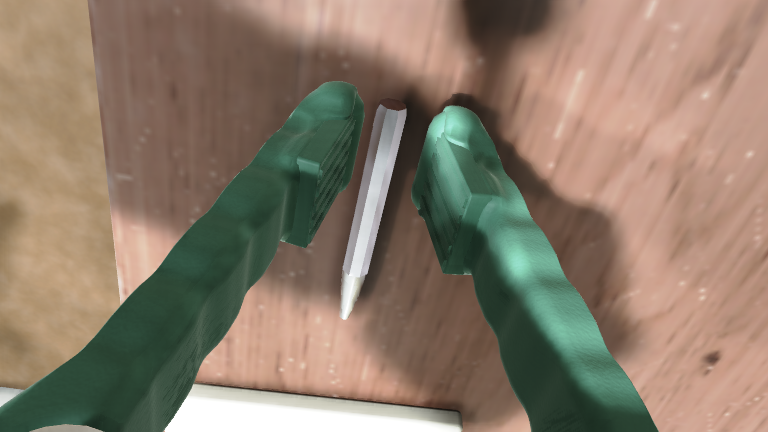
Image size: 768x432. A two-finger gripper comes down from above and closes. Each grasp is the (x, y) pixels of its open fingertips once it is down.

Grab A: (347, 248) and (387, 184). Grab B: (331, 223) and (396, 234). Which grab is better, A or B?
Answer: B

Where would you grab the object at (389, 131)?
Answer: [[322, 209], [409, 225]]

